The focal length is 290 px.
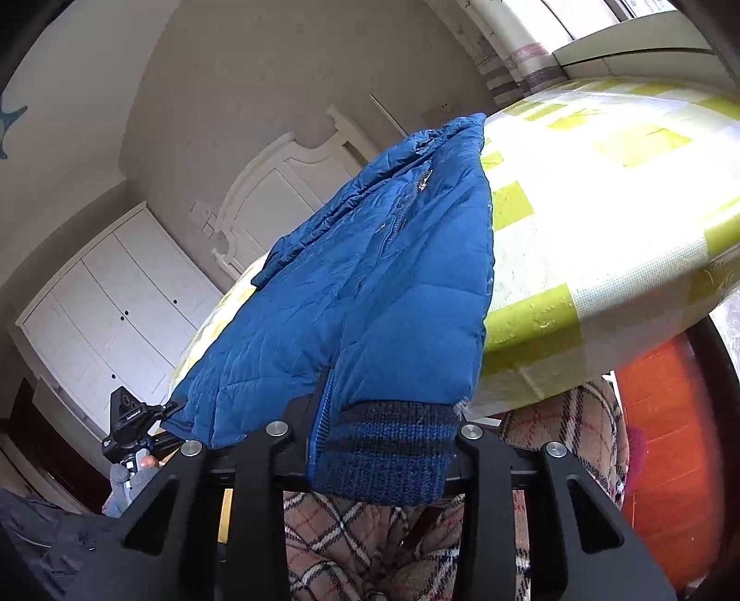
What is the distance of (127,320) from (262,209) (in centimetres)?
150.2

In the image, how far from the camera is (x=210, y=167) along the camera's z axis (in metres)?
1.565

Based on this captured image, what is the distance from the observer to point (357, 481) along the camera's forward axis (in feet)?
0.204

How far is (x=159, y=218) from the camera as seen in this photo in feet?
6.784

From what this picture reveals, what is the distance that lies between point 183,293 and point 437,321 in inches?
105.86

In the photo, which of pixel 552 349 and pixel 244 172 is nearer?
pixel 552 349

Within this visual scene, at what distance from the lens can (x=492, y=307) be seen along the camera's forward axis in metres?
0.096

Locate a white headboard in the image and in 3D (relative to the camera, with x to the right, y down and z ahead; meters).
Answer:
(277,199), at (-0.565, -0.642, 1.557)

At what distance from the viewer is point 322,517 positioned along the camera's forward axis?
24.9 cm

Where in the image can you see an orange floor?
(666, 453)

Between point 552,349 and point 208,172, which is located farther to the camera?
point 208,172

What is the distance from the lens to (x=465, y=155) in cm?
19.2

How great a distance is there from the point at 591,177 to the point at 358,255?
16.1 centimetres

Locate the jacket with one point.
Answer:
(370, 286)

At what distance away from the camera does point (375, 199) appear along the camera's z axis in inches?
11.79

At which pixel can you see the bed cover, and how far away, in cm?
(601,208), 8.3 cm

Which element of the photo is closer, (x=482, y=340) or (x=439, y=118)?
(x=482, y=340)

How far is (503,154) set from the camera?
205mm

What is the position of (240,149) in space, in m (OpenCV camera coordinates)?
(-0.808, -0.970, 1.425)

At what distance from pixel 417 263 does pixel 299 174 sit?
5.043ft

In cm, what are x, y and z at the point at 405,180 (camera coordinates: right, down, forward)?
(3.7, -14.1, 29.4)
